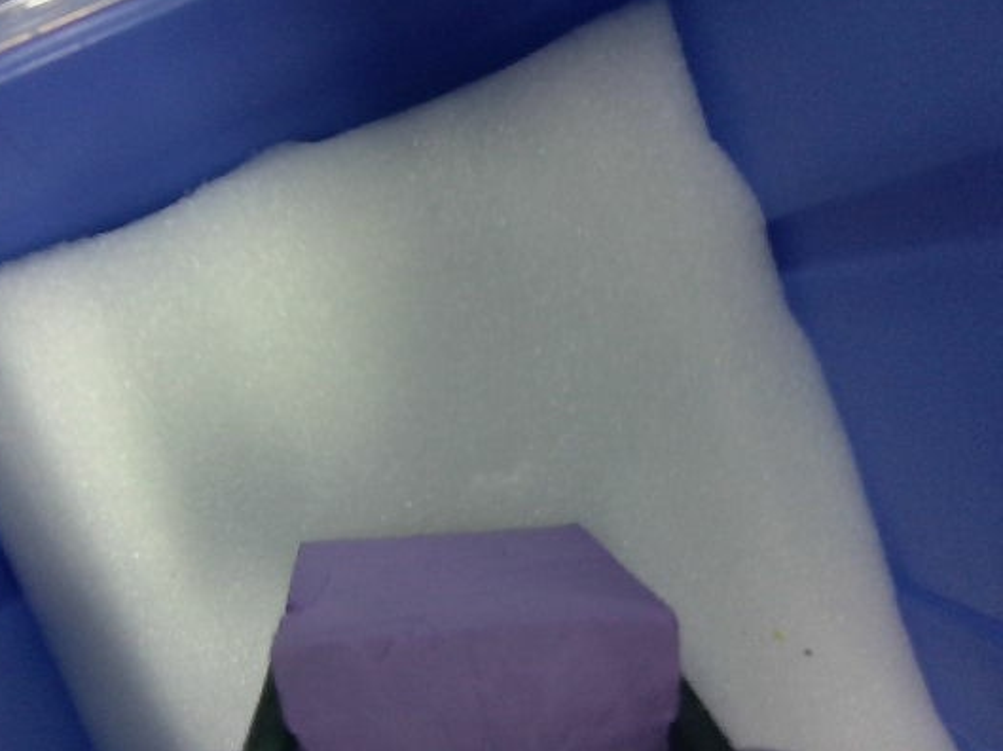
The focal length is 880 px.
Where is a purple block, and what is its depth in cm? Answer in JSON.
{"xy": [478, 683], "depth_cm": 12.5}
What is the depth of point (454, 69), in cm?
18.0
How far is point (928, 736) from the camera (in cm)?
19.0
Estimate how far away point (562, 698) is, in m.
0.125
